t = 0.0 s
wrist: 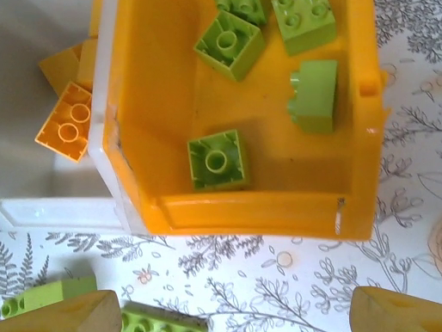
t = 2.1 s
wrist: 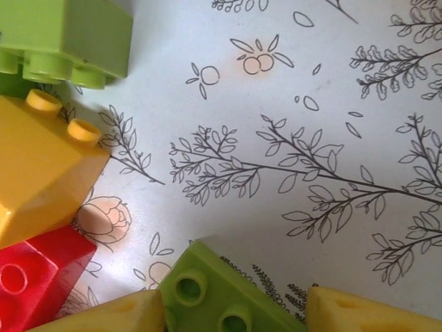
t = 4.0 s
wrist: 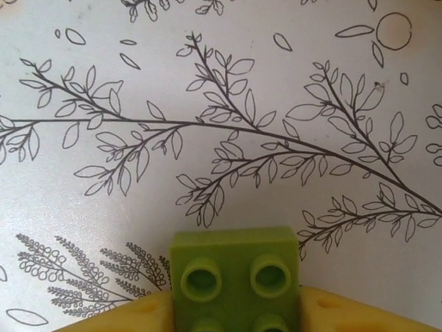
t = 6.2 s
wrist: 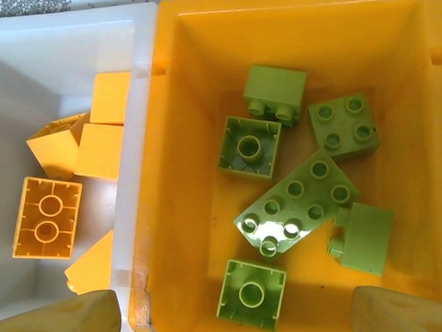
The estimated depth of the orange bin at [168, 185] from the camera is fifteen centimetres.
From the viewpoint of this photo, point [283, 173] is twenty centimetres away.
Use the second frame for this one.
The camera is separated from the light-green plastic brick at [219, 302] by nine centimetres.
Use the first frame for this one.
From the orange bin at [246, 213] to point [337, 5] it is fourteen centimetres.
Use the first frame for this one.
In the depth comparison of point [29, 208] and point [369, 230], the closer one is point [369, 230].
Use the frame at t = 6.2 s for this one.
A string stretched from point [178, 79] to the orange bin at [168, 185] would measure five centimetres.
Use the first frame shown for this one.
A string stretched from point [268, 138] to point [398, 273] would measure eleven centimetres.
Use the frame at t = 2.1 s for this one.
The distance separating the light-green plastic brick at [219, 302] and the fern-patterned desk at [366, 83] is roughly seven centimetres.
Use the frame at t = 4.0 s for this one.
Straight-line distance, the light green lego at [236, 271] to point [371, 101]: five centimetres.
